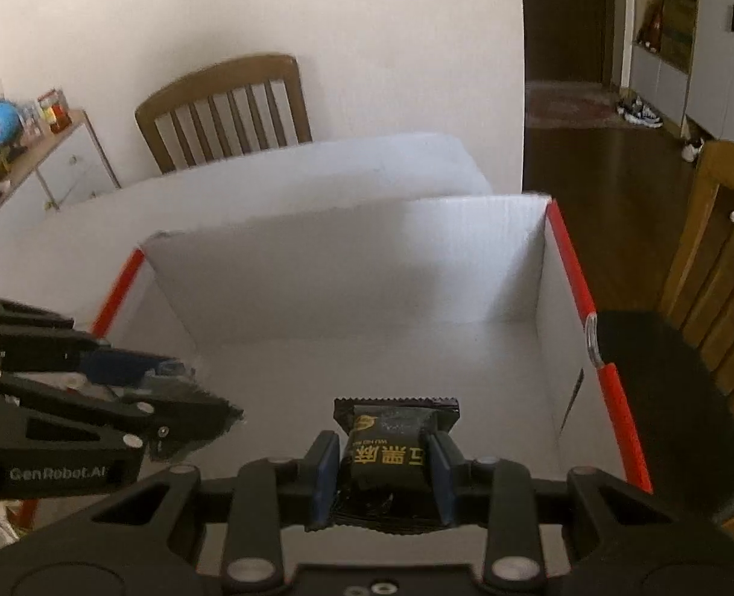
Q: Give the depth of the spot at x=565, y=246 relative to the camera. Report lengths in m.
A: ~0.221 m.
Q: Of the spot at x=109, y=507 and the spot at x=101, y=258, which is a longer way from the camera?
A: The spot at x=101, y=258.
Q: Depth ordering question: the spot at x=31, y=298 in front of the spot at x=227, y=397 relative to the camera?
A: No.
Q: Answer this for the image: the spot at x=672, y=240 closer to the camera than the spot at x=517, y=522?
A: No.
